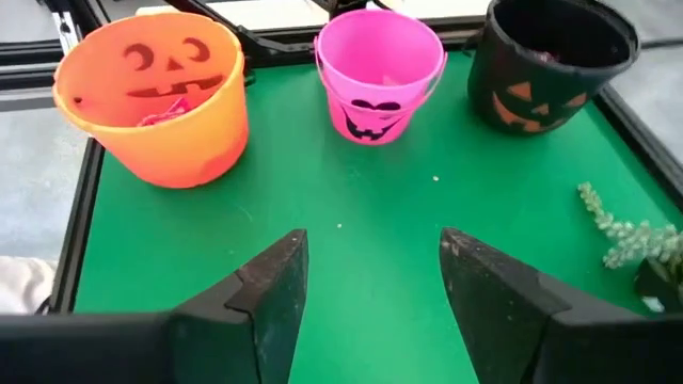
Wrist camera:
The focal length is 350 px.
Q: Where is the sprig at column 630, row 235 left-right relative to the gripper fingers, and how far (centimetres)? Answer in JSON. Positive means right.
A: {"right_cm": 32.5}
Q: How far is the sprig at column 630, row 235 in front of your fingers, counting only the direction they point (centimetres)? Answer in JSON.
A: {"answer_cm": 25.7}
